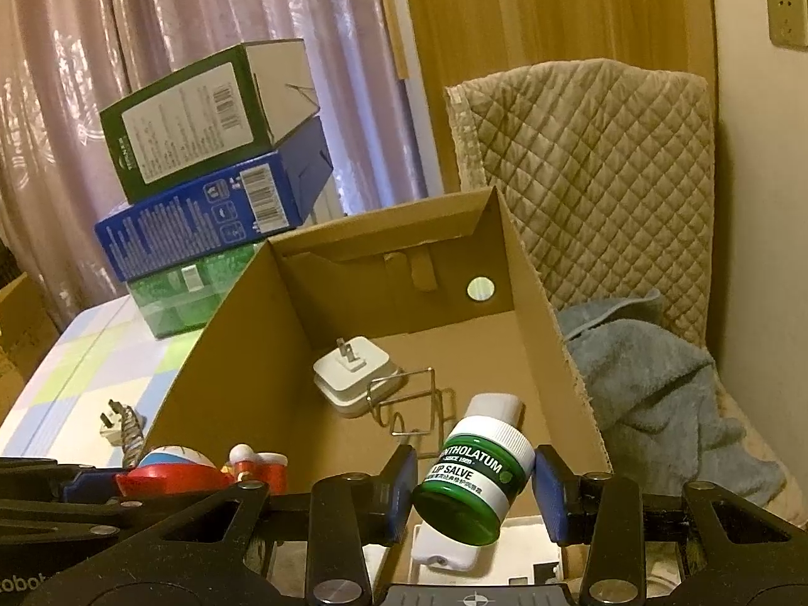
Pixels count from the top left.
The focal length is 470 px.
Could a parallel gripper set to 0.97 cm close around the green lip salve jar at (472,484)? Write 1 for yes and 0 for no. -> 0
What's the camera depth reading for the green lip salve jar at (472,484)? Round it. -> Approximately 12 cm
Please compute the straight-line distance between the green lip salve jar at (472,484) and the toy at (174,471). Round it. -> Approximately 10 cm
how long the green lip salve jar at (472,484) is? Round it. -> Approximately 4 cm
